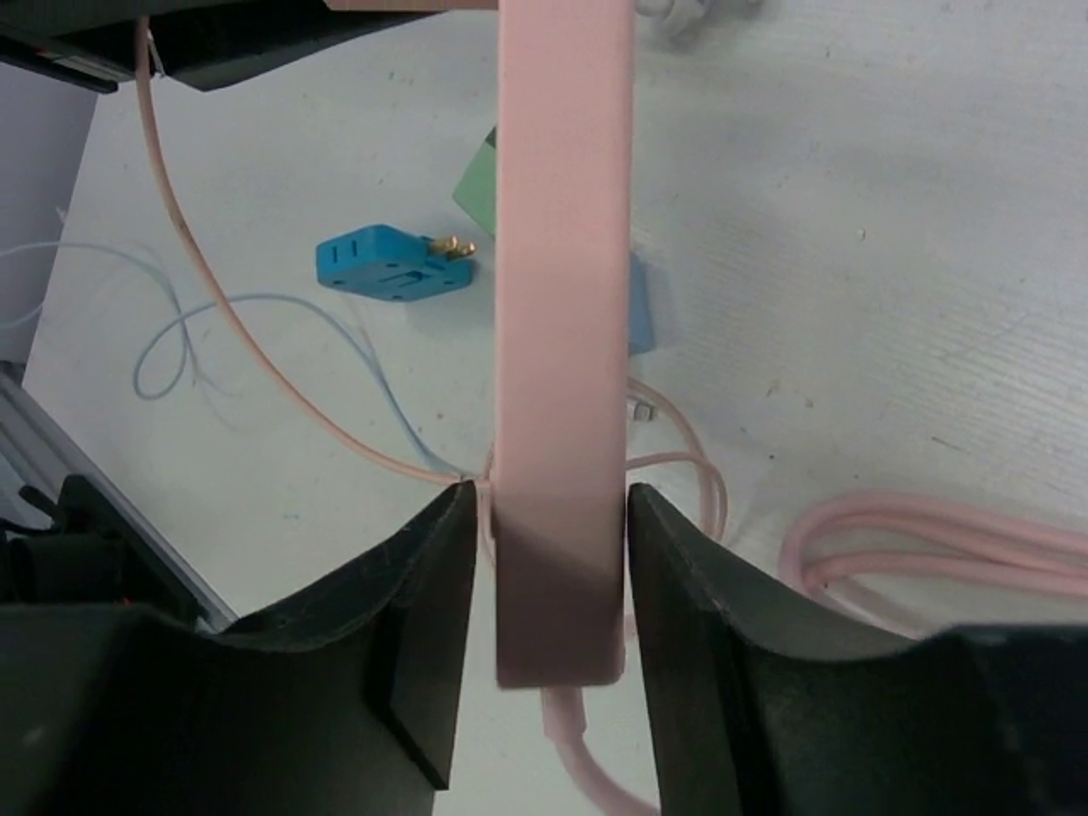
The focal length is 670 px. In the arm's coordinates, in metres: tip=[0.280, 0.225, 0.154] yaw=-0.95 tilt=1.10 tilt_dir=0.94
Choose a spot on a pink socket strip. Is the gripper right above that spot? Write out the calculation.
Pink socket strip: pixel (565, 50)
Going straight down, the gripper lands at: (551, 499)
Error right in the picture ≈ 0.020 m
Error up in the picture ≈ 0.085 m
Picture right, in the arm's axes = (cos(yaw), sin(yaw)) = (cos(-0.95), sin(-0.95)) = (0.582, -0.813)
Picture up, in the arm's axes = (-sin(yaw), cos(yaw)) = (0.813, 0.582)
Move = error right * picture right + error up * picture up = 0.020 * (0.582, -0.813) + 0.085 * (0.813, 0.582) = (0.081, 0.033) m
Goal = tip + move = (0.280, 0.225) + (0.081, 0.033) = (0.361, 0.258) m
Length of the move = sqrt(0.081^2 + 0.033^2) = 0.087 m
Lined up (within 0.02 m)? 0.087 >= 0.02, so no
